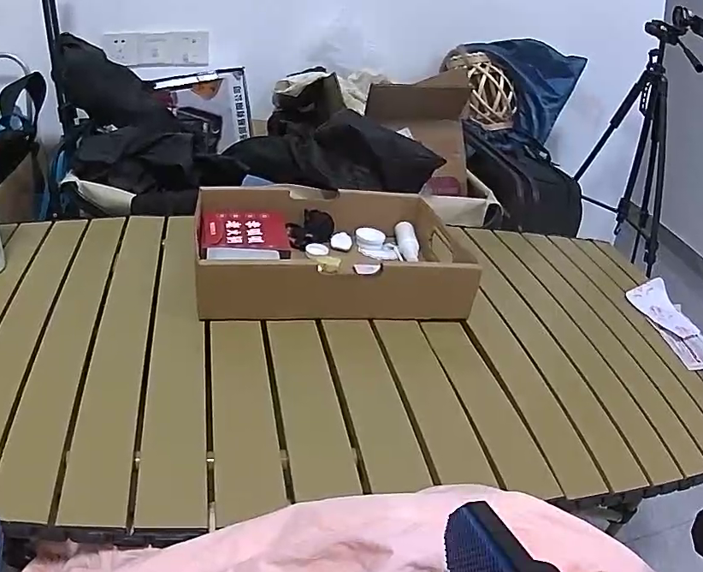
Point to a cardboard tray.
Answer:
[333, 298]

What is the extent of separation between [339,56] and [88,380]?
1.014 m

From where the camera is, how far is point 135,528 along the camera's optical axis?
1.019 feet

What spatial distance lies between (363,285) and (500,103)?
33.65 inches

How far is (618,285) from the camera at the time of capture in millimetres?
790

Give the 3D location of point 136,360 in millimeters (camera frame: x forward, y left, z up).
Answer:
(461, 200, -68)

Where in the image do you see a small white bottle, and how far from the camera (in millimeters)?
[409,241], 712 millimeters

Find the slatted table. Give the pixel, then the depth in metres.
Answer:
[141,390], 0.429 metres

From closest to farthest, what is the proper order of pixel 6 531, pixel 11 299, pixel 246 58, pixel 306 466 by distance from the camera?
1. pixel 6 531
2. pixel 306 466
3. pixel 11 299
4. pixel 246 58

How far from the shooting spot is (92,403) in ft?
1.320

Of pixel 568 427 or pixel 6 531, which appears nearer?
pixel 6 531

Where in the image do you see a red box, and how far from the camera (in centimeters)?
(242,228), 64.6 centimeters

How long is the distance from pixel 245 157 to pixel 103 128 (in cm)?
29.0

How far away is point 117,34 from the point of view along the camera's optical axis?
1050 millimetres

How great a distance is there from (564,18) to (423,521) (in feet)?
4.728

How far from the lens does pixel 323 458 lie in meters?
0.400

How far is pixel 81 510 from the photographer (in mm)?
311

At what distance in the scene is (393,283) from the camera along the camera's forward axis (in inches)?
22.02

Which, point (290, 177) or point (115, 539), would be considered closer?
point (115, 539)

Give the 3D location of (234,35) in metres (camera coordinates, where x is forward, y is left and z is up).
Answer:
(1.121, 0.240, 0.594)

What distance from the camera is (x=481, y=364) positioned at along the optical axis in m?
0.544

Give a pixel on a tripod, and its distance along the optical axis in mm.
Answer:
[645,149], 1246 mm
